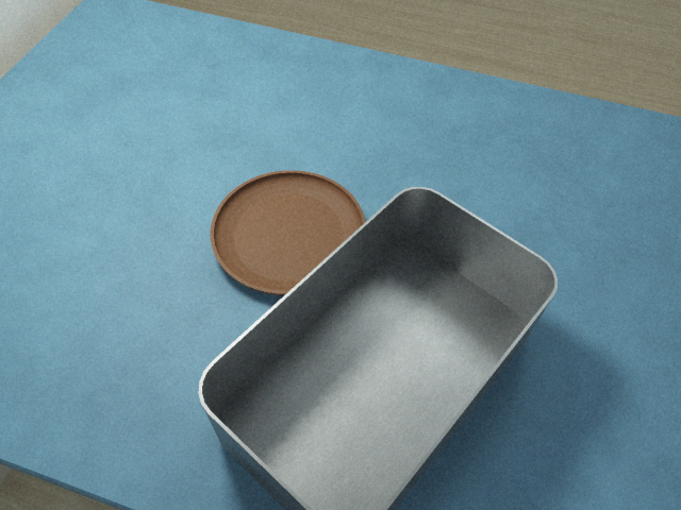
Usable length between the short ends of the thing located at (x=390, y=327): 29.5 cm
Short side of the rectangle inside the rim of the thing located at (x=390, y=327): 16.9 cm
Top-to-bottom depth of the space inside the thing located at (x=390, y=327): 9.4 cm
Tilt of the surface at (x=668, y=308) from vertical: 90°
